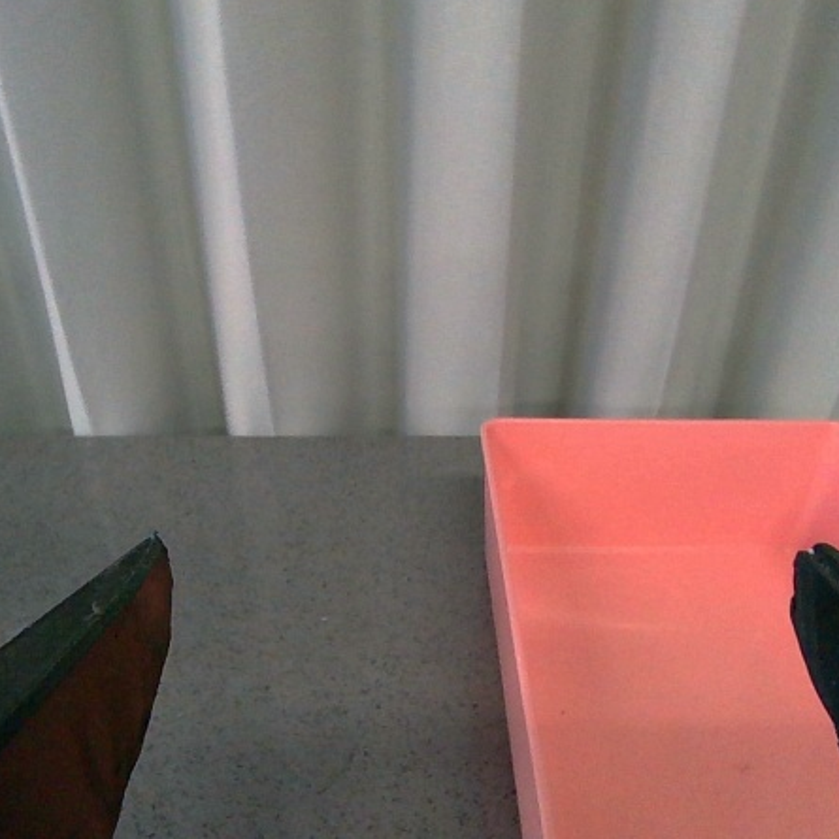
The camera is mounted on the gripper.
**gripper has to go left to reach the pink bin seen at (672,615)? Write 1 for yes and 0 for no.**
0

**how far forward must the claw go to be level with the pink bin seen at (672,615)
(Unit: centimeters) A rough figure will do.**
Looks like 27 centimeters.

